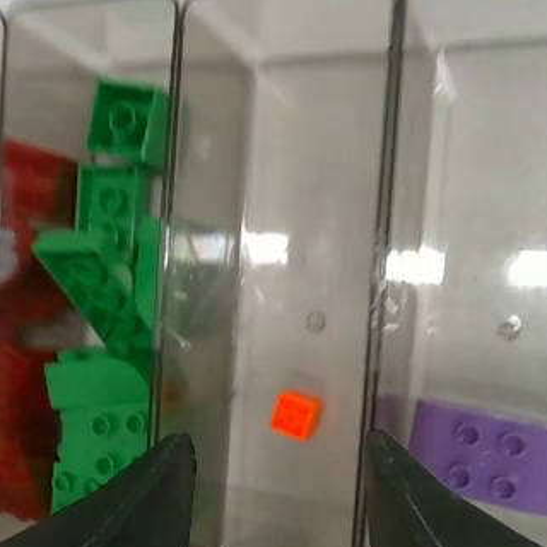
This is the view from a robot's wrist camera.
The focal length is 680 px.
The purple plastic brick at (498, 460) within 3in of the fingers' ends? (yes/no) no
